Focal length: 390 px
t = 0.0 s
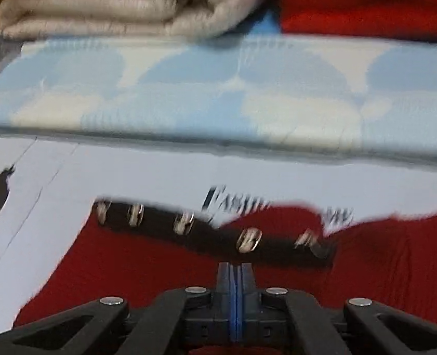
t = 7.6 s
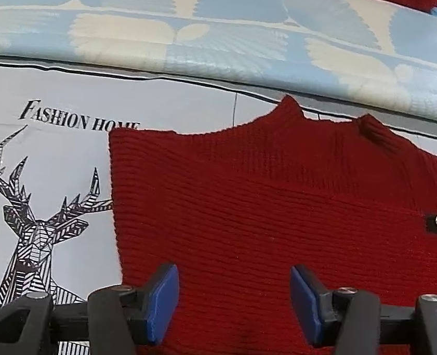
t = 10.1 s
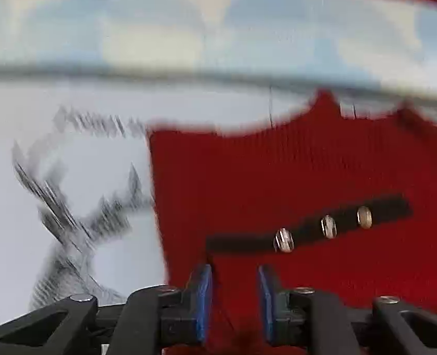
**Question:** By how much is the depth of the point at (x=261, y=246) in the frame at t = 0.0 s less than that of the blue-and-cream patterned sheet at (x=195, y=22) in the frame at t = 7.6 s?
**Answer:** 27.2 centimeters.

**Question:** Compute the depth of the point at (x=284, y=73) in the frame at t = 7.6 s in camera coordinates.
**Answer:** About 43.3 centimeters.

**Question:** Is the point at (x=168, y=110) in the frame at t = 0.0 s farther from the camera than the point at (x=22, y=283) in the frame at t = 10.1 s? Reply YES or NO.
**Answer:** YES.

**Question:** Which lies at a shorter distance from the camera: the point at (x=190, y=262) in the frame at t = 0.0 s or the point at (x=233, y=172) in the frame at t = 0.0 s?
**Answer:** The point at (x=190, y=262) in the frame at t = 0.0 s.

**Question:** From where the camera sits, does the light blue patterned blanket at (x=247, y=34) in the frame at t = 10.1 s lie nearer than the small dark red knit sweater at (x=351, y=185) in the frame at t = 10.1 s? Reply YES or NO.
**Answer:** NO.

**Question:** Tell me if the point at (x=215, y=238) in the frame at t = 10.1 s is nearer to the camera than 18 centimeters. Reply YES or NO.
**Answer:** NO.

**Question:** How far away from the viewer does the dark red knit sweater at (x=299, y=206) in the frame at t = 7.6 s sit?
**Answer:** About 33.4 centimeters.

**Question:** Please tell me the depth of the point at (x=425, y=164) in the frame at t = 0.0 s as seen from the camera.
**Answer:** About 34.0 centimeters.

